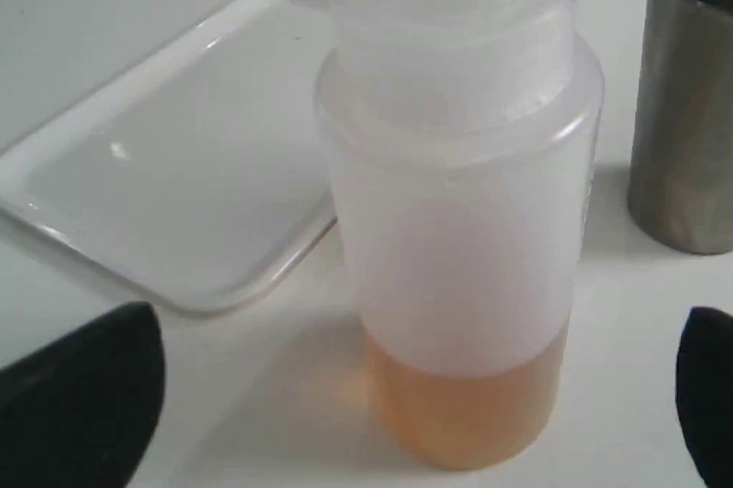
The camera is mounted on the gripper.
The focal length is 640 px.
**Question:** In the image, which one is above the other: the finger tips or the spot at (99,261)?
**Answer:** the spot at (99,261)

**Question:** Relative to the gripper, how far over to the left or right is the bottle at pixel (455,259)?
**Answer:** right 0.3 inches

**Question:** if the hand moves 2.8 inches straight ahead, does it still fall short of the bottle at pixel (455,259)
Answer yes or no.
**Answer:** no

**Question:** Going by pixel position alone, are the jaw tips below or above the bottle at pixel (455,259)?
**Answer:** below

